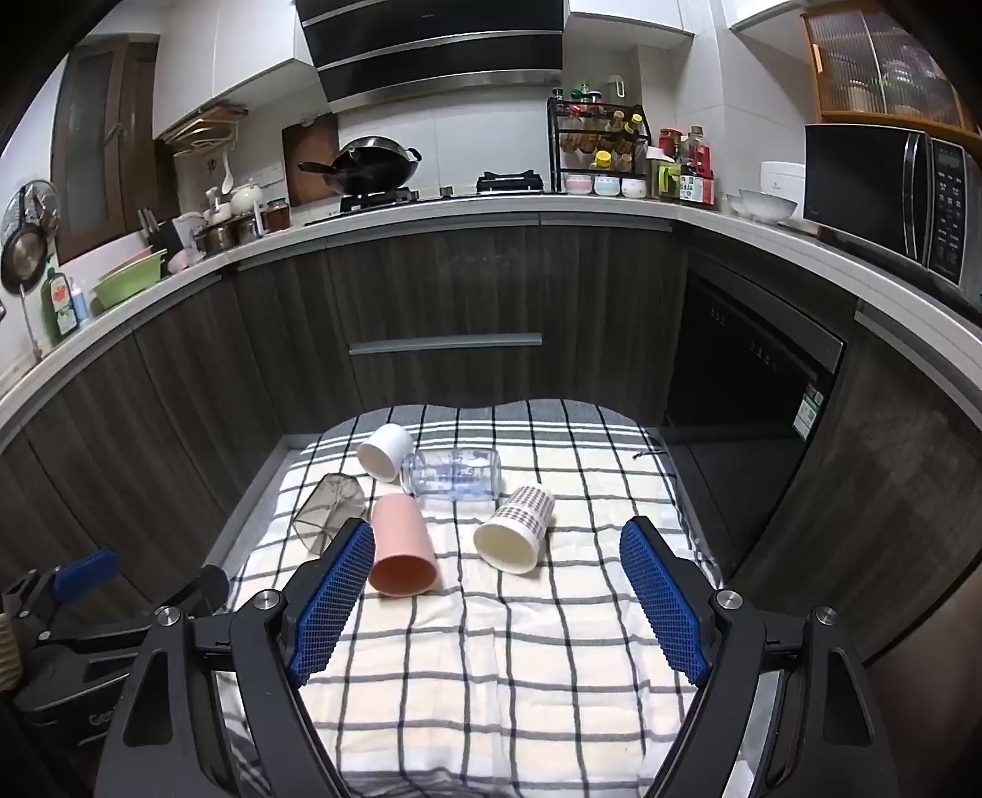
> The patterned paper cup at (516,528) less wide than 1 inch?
no
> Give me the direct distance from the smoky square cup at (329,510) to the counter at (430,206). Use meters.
About 0.774 meters, straight-line.
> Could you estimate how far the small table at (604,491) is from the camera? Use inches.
Roughly 19.3 inches from the viewpoint.
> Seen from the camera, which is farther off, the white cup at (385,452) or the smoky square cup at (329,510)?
Farther: the white cup
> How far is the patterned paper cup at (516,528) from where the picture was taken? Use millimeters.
About 367 millimeters from the camera.
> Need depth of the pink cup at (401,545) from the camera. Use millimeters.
353 millimeters, roughly.
